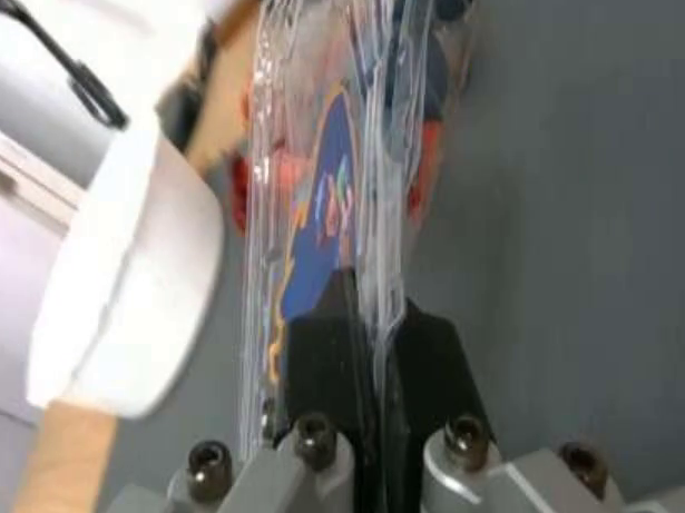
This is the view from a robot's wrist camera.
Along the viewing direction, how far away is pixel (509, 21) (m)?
approx. 0.324 m

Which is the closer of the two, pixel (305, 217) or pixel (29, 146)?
pixel (305, 217)

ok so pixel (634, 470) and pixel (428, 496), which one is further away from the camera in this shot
pixel (634, 470)

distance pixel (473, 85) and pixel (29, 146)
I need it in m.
approx. 0.960 m

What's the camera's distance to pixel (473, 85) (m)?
approx. 0.327 m

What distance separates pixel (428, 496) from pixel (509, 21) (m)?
approx. 0.278 m

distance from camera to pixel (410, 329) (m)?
approx. 0.122 m

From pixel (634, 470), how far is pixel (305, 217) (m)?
approx. 0.131 m

